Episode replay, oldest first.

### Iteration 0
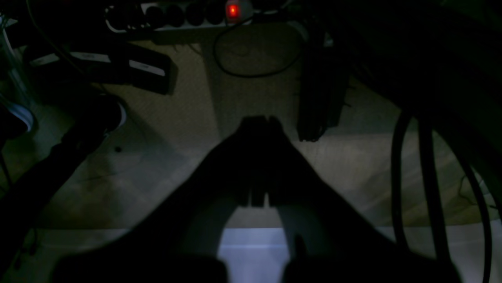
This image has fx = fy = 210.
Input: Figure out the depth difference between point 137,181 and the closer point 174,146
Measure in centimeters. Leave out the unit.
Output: 15.0
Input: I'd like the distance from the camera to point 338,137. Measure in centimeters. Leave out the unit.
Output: 78.5
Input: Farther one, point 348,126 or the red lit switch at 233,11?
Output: point 348,126
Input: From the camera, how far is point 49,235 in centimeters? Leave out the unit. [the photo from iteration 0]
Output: 116.5

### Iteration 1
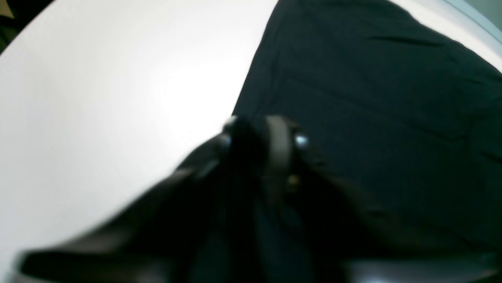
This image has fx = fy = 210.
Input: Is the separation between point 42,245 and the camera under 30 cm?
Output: Yes
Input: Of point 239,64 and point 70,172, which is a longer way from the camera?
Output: point 239,64
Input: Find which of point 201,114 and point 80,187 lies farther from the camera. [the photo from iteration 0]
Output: point 80,187

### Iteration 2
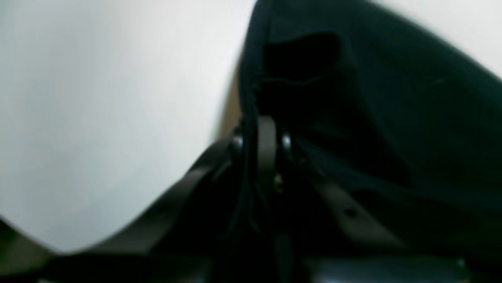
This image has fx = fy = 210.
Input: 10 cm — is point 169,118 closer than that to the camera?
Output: No
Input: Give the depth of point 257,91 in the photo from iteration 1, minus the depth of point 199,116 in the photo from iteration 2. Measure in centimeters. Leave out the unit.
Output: 7.1
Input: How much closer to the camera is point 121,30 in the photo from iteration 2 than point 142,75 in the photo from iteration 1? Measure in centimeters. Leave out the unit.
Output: 6.2
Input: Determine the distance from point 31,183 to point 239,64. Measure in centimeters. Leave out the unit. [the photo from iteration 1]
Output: 20.3
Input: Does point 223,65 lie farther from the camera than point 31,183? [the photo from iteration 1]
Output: Yes
